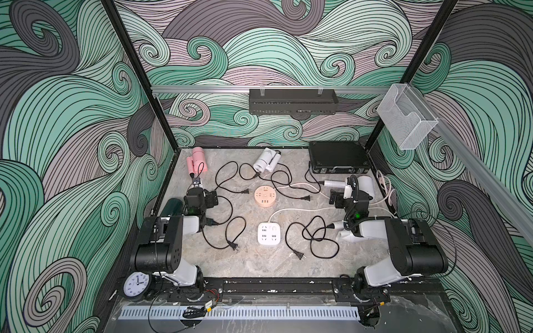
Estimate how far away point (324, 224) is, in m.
0.92
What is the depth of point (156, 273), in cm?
45.5
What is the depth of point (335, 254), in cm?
83.1
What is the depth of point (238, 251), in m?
0.84
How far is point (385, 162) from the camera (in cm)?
110.6
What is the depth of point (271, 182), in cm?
105.4
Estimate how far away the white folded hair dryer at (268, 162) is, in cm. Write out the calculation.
Real size ≈ 12.2 cm
Edges: (258, 157), (278, 167)
Apparent size = √((278 − 258)² + (167 − 157)²) = 22 px
Focal length ≈ 200 px
Depth = focal length × real size / apparent size = 200 × 12.2 / 22 = 110.9 cm
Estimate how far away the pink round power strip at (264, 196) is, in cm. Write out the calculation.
Real size ≈ 10.7 cm
Edges: (257, 188), (272, 203)
Apparent size = √((272 − 257)² + (203 − 188)²) = 21 px
Depth = focal length × real size / apparent size = 200 × 10.7 / 21 = 101.9 cm
